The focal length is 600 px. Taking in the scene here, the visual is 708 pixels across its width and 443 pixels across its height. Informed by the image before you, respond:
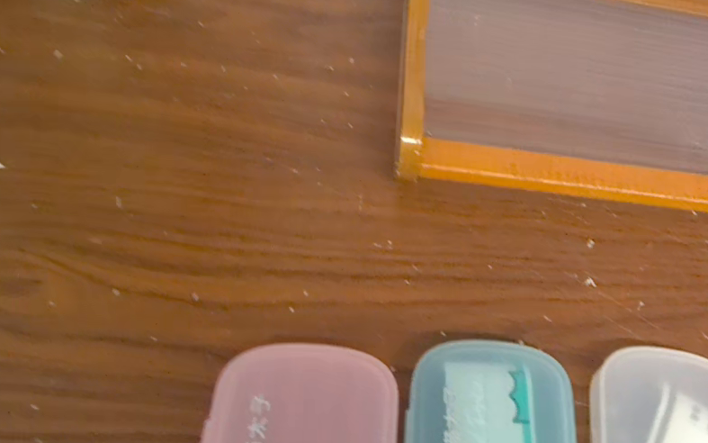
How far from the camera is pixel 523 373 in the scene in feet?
0.871

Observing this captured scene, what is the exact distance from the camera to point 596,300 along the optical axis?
30.6 centimetres

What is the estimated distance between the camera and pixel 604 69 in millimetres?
381

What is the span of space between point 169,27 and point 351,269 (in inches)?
7.23

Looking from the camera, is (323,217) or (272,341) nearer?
(272,341)

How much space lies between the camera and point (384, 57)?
0.390m

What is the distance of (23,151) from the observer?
34.3cm

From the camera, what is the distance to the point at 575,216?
0.333 metres

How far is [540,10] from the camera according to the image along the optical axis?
1.329 feet

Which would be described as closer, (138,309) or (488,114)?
(138,309)

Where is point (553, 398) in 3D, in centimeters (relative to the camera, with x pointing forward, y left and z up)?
(26.0, -9.1, -7.5)

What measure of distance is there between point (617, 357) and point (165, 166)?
0.804ft

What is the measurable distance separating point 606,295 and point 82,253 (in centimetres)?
25.8

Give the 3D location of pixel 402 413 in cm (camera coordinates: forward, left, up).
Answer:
(27.4, -2.4, -8.1)

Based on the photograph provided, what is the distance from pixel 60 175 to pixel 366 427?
19.3 cm

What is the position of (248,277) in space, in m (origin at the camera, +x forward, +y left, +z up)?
(0.310, 0.046, -0.026)

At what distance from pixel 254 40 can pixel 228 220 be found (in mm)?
120

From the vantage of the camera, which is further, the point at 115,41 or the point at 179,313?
the point at 115,41

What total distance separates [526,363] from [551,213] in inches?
3.86

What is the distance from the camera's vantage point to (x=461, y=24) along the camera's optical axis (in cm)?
38.8

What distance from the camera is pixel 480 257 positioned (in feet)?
1.041

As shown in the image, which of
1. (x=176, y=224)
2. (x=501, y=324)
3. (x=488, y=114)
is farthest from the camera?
(x=488, y=114)

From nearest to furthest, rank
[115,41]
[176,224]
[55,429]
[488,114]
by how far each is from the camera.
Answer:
[55,429], [176,224], [488,114], [115,41]
